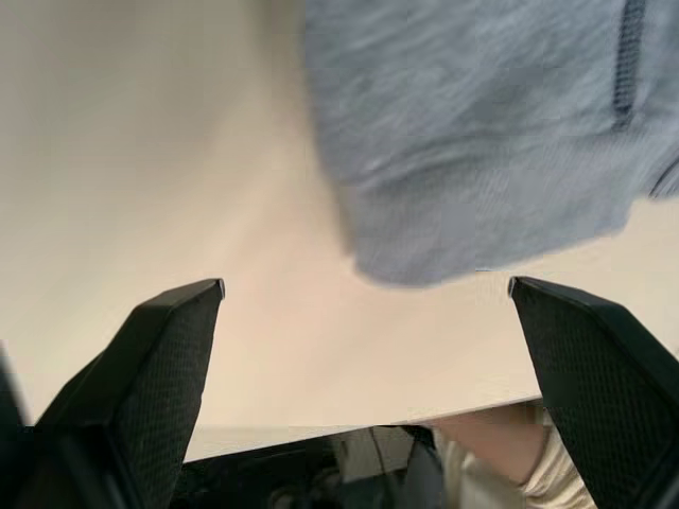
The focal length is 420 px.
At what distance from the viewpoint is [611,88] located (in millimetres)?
152

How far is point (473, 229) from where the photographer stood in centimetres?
17.7

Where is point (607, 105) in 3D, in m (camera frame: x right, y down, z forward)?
(0.102, -0.056, 0.156)

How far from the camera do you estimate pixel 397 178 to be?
0.501 ft

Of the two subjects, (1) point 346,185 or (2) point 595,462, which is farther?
(1) point 346,185

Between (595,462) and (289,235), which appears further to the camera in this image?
(289,235)

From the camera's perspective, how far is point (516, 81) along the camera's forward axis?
0.138 m

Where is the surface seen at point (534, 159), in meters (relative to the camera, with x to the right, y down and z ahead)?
(0.078, -0.037, 0.162)

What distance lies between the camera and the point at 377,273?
0.586ft

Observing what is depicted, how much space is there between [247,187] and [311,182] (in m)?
0.022

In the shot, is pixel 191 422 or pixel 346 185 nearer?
pixel 191 422

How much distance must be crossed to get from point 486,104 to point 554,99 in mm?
28

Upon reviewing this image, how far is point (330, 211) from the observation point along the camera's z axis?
0.156 metres

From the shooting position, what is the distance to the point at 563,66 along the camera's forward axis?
0.458 feet

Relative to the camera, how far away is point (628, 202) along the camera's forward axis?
200 mm

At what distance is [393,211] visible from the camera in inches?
6.37

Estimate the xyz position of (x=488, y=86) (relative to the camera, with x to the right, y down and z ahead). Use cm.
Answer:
(5.0, -5.5, 13.7)

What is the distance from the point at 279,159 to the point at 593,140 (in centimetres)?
12.5

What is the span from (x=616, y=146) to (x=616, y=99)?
0.025 meters

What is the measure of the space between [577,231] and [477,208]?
66 mm

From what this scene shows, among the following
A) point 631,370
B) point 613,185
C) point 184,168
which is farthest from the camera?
point 613,185

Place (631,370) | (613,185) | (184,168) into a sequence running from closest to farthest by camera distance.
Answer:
(631,370), (184,168), (613,185)

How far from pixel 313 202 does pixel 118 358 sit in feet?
0.325
